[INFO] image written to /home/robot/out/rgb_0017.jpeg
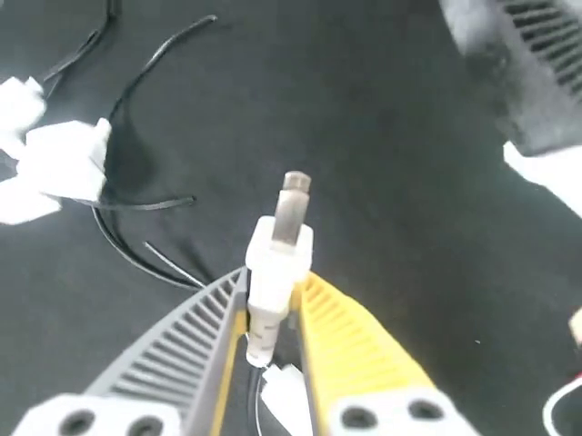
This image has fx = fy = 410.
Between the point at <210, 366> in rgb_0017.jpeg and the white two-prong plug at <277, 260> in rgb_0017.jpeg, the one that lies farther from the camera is the white two-prong plug at <277, 260> in rgb_0017.jpeg.
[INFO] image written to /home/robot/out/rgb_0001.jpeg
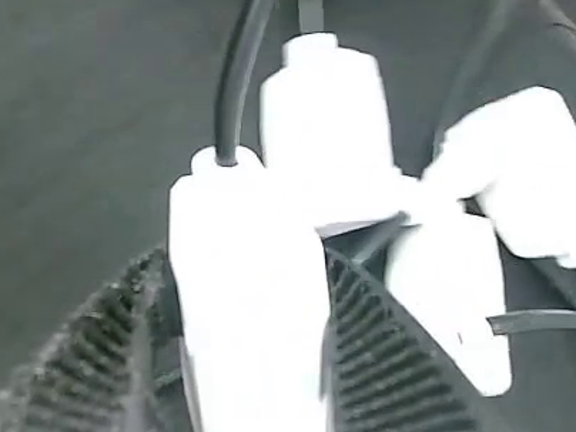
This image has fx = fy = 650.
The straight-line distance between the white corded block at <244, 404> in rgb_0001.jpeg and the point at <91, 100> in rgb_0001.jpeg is 0.106 metres.
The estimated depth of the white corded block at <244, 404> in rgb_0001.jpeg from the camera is 0.120 metres.
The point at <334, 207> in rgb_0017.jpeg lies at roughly 0.295 metres from the camera.
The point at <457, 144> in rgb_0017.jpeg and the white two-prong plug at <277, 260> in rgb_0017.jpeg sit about 0.210 metres from each other.
